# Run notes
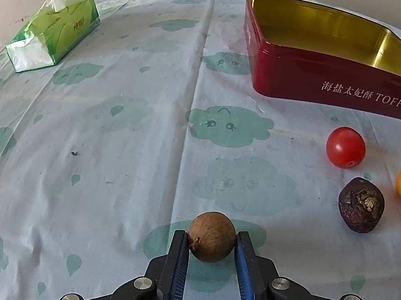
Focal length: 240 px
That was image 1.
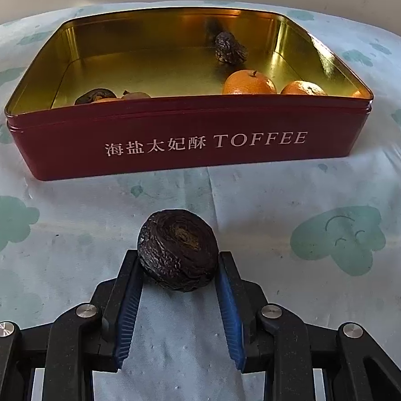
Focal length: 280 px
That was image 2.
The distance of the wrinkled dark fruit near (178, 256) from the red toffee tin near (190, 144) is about 7.2 cm.
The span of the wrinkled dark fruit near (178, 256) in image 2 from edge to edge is 3.3 cm.
